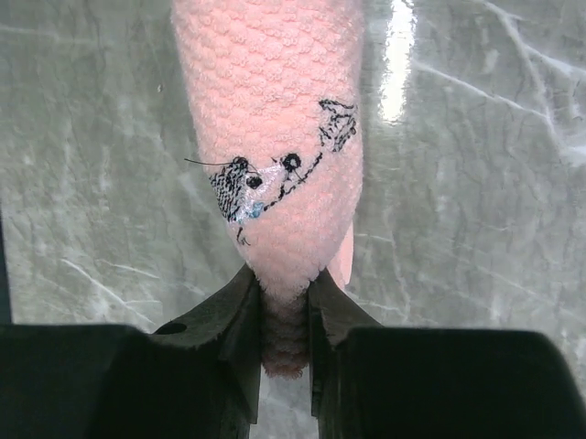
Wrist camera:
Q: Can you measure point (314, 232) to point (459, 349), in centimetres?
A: Straight line: 8.0 centimetres.
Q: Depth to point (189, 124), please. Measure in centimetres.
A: I'd estimate 15.7 centimetres.
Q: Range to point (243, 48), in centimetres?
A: Estimated at 10.2 centimetres.
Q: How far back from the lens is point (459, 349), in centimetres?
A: That's 3.3 centimetres.
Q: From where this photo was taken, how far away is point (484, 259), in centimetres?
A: About 16.2 centimetres.
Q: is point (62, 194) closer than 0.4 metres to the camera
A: Yes
